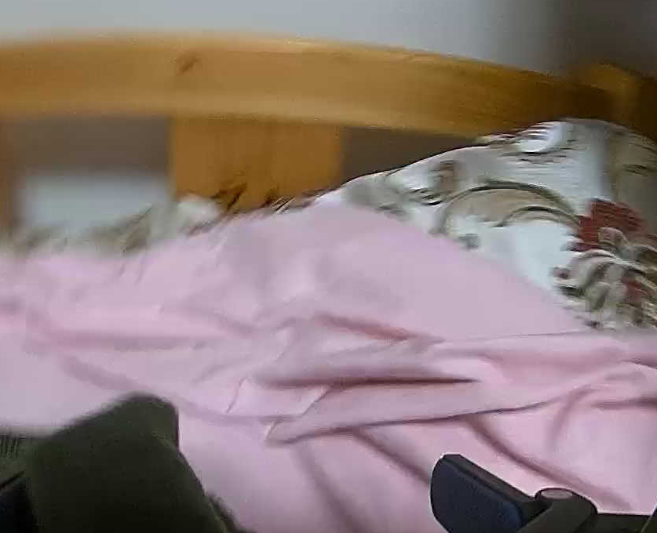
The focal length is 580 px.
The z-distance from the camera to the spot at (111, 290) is 33 centimeters.
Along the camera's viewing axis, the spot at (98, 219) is 44 centimeters out.
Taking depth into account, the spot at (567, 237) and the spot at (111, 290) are 26 centimeters apart.
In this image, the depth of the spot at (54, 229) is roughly 42 centimeters.
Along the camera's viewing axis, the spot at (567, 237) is 28 centimeters out.
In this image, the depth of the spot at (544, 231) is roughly 28 centimeters.
